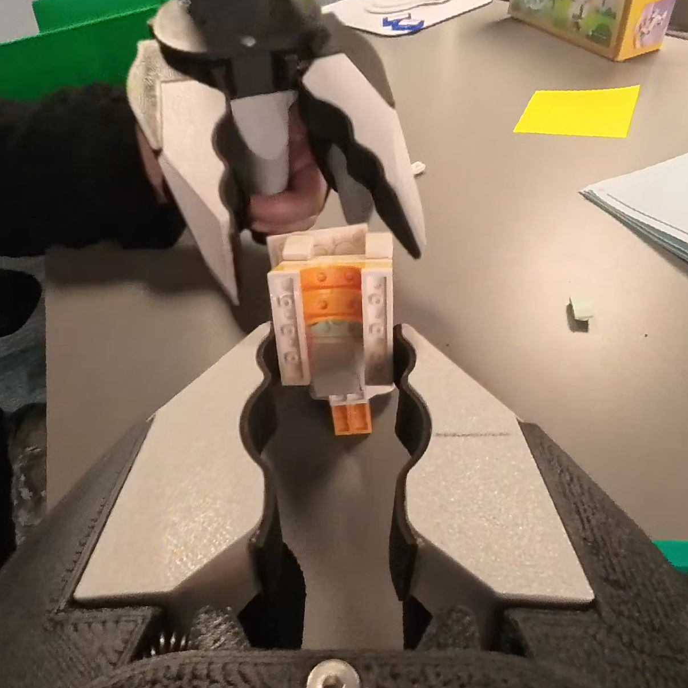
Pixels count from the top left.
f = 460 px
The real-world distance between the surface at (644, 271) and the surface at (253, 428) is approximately 23 cm.
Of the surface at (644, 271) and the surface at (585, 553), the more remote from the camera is the surface at (644, 271).
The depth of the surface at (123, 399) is 23 cm.
